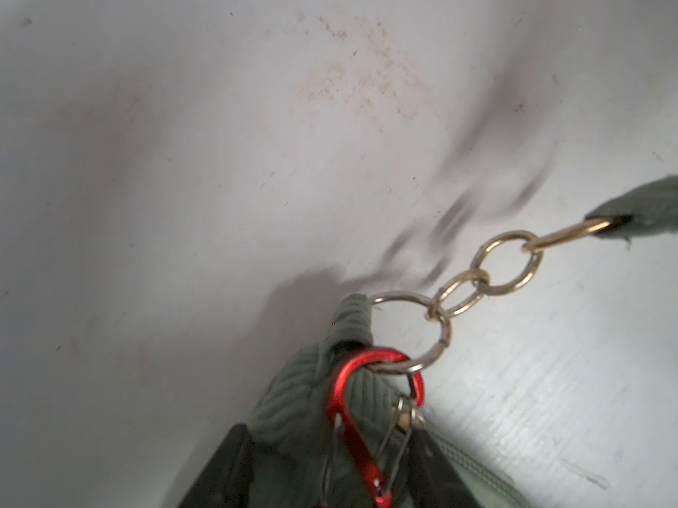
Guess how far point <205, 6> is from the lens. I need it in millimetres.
129 millimetres
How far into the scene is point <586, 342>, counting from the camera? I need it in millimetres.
123 millimetres
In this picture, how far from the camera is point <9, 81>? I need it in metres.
0.129 metres
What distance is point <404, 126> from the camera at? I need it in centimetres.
12.6 centimetres
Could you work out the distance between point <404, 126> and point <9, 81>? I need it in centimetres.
14.8 centimetres
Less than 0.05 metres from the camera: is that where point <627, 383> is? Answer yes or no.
No
